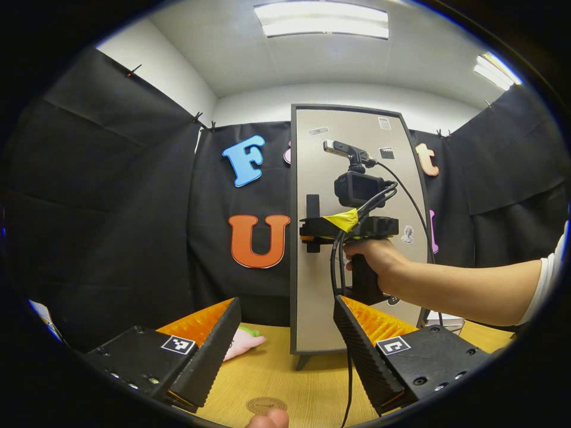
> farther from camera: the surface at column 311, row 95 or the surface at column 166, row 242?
surface at column 311, row 95
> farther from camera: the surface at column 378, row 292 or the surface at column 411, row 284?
surface at column 378, row 292
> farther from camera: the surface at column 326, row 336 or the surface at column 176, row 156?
surface at column 176, row 156
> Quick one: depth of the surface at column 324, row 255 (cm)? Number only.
42.8
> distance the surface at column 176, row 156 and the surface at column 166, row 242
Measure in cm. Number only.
51.5
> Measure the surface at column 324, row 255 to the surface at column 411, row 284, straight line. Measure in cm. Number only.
25.3
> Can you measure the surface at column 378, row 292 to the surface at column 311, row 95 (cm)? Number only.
199.9
